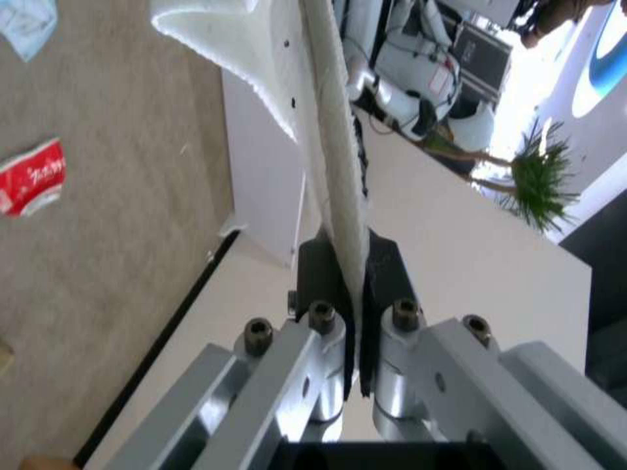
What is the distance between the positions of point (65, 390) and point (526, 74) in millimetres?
4920

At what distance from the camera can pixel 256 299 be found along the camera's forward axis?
5.833 feet

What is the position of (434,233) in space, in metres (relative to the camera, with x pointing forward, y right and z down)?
(2.128, 0.816, -0.008)

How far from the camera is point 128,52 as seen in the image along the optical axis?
85.5cm

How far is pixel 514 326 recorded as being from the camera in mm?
1914

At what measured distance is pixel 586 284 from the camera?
2.10 meters

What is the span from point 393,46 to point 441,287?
110.7 centimetres

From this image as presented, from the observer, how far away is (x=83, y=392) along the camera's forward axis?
4.105 ft

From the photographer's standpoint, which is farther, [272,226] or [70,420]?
[272,226]

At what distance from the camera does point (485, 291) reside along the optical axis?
1.99 metres

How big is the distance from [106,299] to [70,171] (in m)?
0.45

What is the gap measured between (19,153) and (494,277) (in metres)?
2.29

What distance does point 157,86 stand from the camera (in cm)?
98.6

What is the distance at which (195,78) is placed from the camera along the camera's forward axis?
44.05 inches

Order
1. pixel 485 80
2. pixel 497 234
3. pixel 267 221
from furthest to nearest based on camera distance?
pixel 485 80
pixel 497 234
pixel 267 221

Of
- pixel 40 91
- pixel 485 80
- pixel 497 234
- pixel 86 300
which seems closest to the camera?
pixel 40 91

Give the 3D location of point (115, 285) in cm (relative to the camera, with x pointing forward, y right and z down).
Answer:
(117.2, -72.7, 14.1)

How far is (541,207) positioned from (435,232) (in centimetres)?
90.9

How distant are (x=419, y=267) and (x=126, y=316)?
62.87 inches

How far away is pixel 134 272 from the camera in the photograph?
48.80 inches

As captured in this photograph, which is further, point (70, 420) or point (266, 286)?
point (266, 286)

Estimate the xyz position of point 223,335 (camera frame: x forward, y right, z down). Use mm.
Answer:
(1667, -470, 395)

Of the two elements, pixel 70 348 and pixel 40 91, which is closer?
pixel 40 91
